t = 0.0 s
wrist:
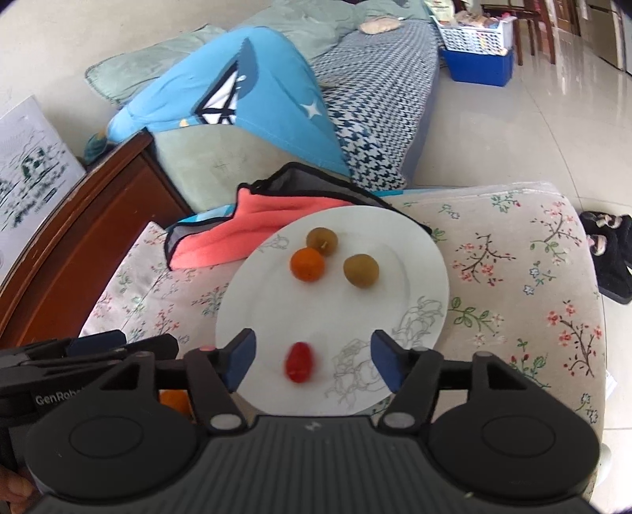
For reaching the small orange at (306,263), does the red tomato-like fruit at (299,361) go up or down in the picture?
up
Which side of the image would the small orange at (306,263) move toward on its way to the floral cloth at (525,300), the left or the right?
right
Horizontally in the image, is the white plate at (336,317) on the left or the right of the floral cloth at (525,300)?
left
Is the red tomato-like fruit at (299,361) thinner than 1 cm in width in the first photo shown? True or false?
false
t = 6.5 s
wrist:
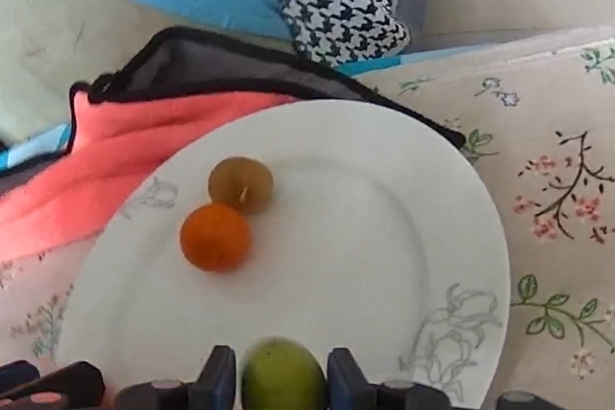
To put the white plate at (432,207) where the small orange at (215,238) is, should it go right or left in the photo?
left
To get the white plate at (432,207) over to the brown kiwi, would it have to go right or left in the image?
left
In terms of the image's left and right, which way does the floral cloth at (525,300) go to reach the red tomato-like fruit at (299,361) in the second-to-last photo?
left
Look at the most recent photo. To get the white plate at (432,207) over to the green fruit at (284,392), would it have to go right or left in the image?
left
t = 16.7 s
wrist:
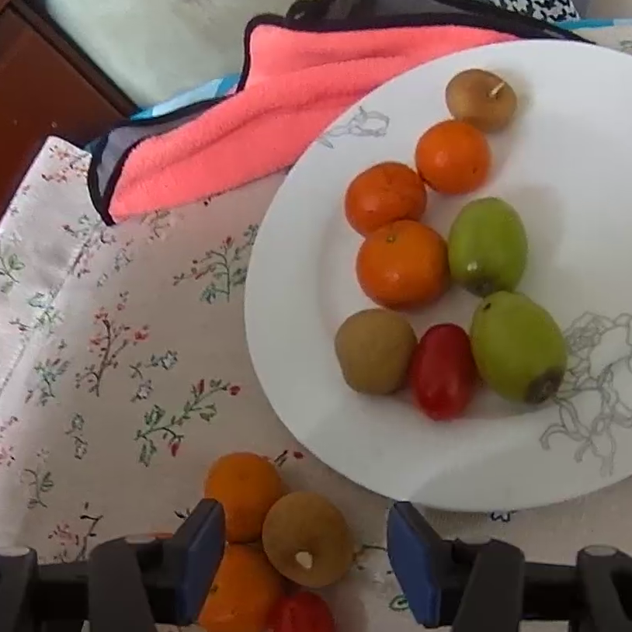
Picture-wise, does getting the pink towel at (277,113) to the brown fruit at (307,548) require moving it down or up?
down
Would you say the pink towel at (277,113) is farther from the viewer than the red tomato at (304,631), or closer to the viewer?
farther
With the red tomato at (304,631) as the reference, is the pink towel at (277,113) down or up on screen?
up
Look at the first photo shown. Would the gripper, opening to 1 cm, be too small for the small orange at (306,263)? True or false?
true
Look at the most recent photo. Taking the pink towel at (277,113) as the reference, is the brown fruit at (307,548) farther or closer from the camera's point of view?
closer
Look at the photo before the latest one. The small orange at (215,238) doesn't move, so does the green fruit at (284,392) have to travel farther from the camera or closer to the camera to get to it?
farther
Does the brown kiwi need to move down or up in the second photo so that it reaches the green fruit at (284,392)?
down
